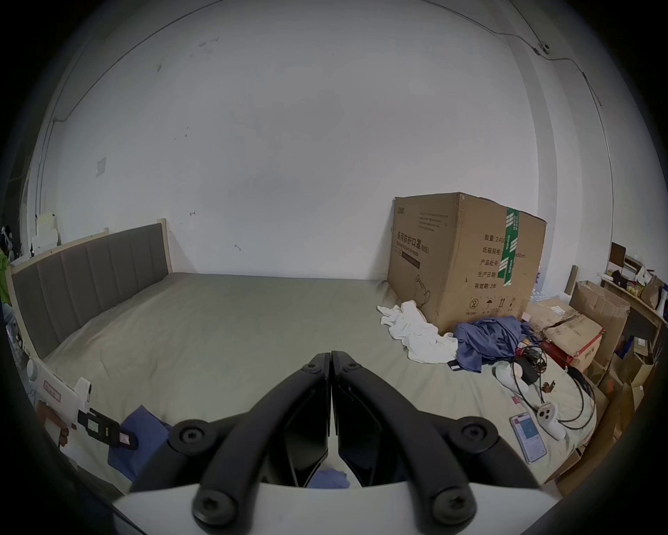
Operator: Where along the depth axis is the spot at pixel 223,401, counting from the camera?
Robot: It's roughly 0.340m from the lens.
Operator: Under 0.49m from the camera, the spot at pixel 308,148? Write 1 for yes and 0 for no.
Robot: 0
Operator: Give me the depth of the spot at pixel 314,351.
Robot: 0.553m from the camera.
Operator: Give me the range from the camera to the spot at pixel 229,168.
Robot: 0.973m.
